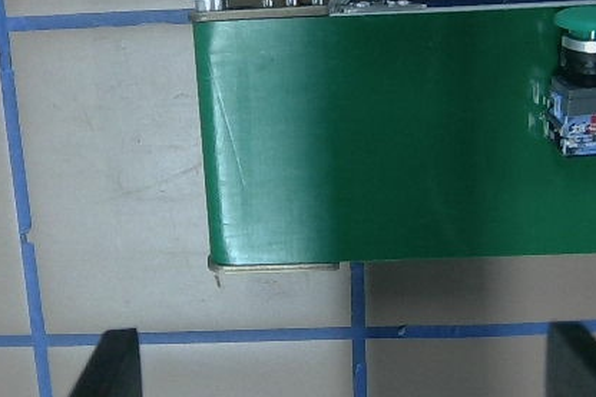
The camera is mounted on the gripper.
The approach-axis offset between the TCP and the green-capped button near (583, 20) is 8.4 inches.
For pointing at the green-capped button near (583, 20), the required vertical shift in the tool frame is up.
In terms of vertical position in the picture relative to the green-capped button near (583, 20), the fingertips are further down.
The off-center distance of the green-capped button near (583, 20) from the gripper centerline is 5.8 inches to the right.
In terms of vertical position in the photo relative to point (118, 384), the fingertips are further up.
